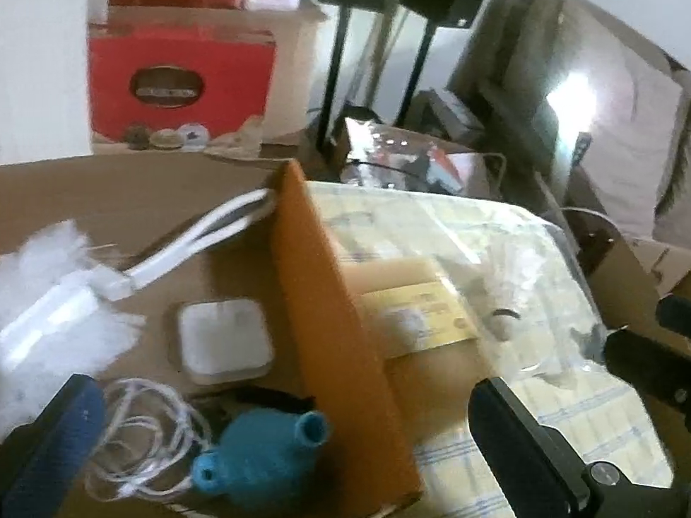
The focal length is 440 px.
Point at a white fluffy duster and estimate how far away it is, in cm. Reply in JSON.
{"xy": [3, 316], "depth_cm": 21.8}
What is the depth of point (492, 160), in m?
0.894
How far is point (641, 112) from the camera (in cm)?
84.7
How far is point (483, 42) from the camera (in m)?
1.023
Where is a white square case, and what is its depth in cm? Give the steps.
Location: (224, 341)
Edges: (178, 348), (270, 337)
Apparent span = √((270 - 178)² + (348 - 337)²) = 93 px
Real span ≈ 6.2 cm
Depth = focal length × real span / apparent span = 440 × 6.2 / 93 = 29.3 cm
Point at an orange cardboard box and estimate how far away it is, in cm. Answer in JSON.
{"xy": [332, 309], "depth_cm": 24.1}
